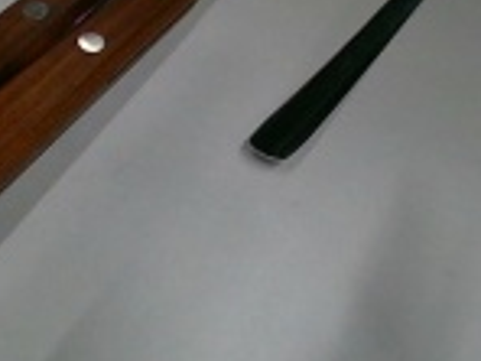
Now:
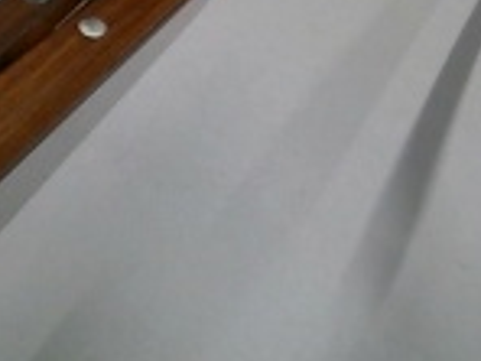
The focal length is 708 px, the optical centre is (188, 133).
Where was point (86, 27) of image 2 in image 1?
[85, 42]
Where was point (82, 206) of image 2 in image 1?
[83, 216]
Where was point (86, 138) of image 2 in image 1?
[85, 149]
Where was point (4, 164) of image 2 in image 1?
[7, 175]
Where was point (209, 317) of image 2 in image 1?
[208, 324]
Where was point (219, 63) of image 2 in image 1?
[215, 76]
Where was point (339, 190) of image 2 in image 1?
[333, 200]
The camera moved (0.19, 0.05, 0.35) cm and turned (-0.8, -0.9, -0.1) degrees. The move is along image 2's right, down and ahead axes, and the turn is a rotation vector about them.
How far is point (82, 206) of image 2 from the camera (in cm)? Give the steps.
Same point in image 1: (83, 216)
Lens distortion: small
Corrected for the turn = (83, 216) rotated by (0.8, 0.9, 0.1) degrees = (94, 206)
Disparity in x = 94 - 82 = 12 px
Pixels from centre = 94 - 188 = -94 px
Depth = (focal length * move right - pixels from centre * move ahead) / disparity = (708 * 0.19 - (-94) * 0.35) / 12 = (134.52 - (-32.9)) / 12 = 167.42 / 12 = 14.0 cm
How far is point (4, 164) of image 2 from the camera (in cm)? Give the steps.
Same point in image 1: (7, 175)
Lens distortion: small
Corrected for the turn = (7, 175) rotated by (0.8, 0.9, 0.1) degrees = (19, 165)
Disparity in x = 19 - 4 = 15 px
Pixels from centre = 19 - 188 = -169 px
Depth = (focal length * move right - pixels from centre * move ahead) / disparity = (708 * 0.19 - (-169) * 0.35) / 15 = (134.52 - (-59.15)) / 15 = 193.67 / 15 = 12.9 cm
